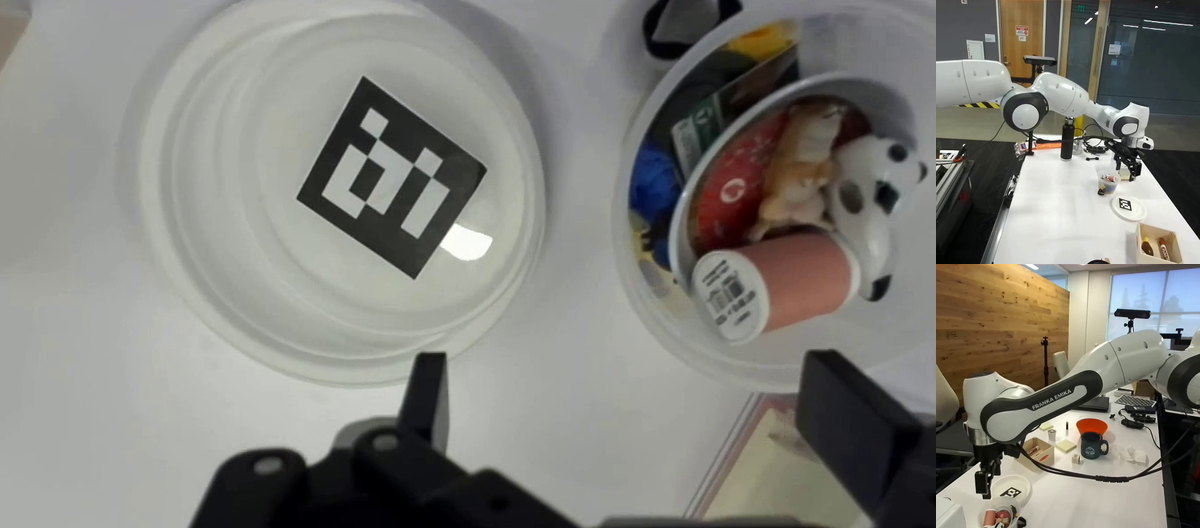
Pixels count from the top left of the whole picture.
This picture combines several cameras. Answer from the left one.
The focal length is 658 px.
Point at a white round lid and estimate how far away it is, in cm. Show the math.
Location: (212, 229)
Edge pixels: (187, 43), (492, 323)
Size in pixels = sqrt((492 - 187)**2 + (323 - 43)**2) = 414 px
Real size ~ 14.7 cm
Distance from the camera = focal length * real size / size in pixels = 658 * 14.7 / 414 = 23.4 cm
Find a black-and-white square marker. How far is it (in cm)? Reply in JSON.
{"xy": [390, 175], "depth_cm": 24.3}
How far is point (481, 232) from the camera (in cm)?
24.8
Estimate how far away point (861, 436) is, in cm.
13.3
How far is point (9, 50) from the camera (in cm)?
23.6
